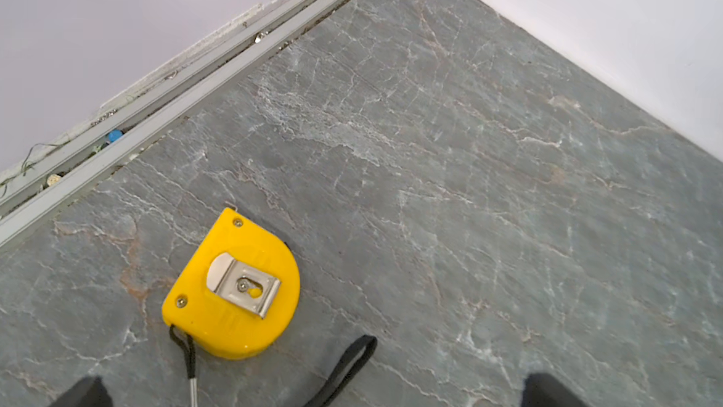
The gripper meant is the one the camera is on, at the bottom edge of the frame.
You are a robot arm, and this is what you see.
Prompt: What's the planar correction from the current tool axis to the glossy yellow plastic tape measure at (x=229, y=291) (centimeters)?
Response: You'd move 3.4 centimeters left and 4.5 centimeters down.

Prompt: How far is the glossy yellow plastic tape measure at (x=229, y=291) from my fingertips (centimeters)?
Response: 10.0 centimeters, roughly.

